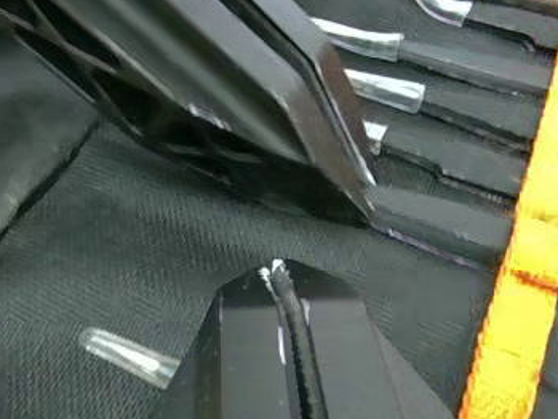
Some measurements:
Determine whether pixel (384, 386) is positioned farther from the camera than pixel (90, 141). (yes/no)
No
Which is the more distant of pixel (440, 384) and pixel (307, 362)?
Pixel (440, 384)
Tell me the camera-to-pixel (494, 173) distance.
12.5 centimetres
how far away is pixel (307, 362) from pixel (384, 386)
0.9 centimetres
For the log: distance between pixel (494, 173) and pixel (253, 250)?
5.0 centimetres
